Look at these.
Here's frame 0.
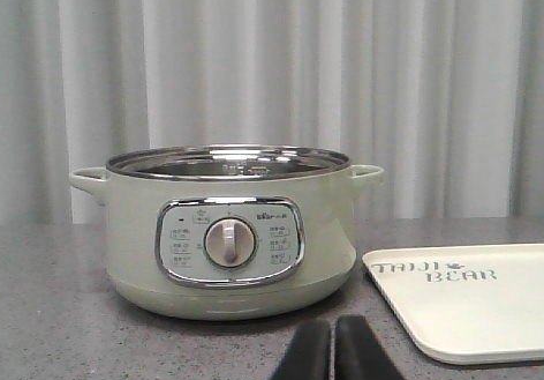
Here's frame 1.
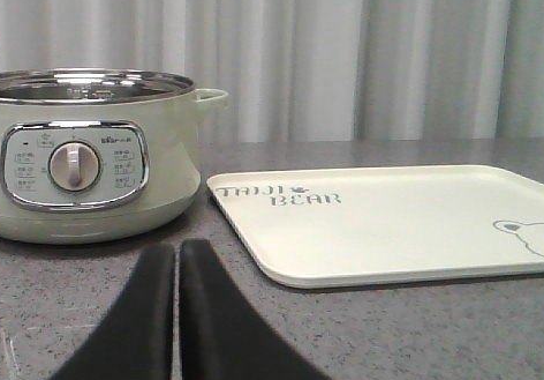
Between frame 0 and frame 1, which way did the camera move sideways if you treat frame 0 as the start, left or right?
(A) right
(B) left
(A)
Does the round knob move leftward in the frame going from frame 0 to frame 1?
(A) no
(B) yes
(B)
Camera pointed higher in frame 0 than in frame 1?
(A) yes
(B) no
(A)
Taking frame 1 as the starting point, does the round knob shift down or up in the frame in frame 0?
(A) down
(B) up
(A)
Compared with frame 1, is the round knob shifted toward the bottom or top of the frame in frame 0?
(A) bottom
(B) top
(A)
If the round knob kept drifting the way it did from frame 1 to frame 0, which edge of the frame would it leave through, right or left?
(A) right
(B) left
(A)
